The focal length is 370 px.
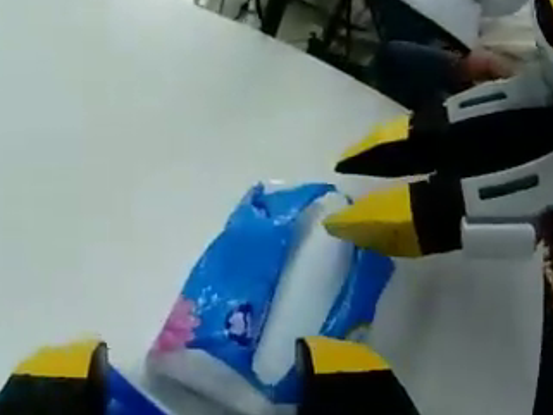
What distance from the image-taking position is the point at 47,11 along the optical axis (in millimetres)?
317

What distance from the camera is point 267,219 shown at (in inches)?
6.99

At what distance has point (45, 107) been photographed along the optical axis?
240 mm

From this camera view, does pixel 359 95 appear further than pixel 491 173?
Yes

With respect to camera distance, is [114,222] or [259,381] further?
[114,222]

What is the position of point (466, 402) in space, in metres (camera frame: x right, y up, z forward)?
(0.144, -0.140, 0.211)

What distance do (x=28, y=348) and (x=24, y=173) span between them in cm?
12.2

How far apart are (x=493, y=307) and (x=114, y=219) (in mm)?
307

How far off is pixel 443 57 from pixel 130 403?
4.673ft

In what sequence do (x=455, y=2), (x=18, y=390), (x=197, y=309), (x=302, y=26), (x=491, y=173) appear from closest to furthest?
(x=18, y=390)
(x=491, y=173)
(x=197, y=309)
(x=455, y=2)
(x=302, y=26)

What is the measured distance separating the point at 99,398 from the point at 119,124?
0.219 metres

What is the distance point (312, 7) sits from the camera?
2340 millimetres

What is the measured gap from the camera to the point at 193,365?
0.141 meters

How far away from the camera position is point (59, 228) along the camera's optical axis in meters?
0.193

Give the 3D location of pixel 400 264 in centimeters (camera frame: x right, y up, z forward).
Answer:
(9.4, -4.3, 26.0)

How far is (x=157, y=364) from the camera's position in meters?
0.141

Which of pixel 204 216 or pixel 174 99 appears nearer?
pixel 204 216

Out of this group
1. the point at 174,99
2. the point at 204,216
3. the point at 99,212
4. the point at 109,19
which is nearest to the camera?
the point at 99,212

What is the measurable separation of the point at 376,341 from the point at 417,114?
0.139m

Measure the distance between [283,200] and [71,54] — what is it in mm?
259

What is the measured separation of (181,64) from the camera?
0.316 m

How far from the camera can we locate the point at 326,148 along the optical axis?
30.5cm

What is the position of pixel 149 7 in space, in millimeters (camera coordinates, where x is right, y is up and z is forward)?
(-144, 240, 368)
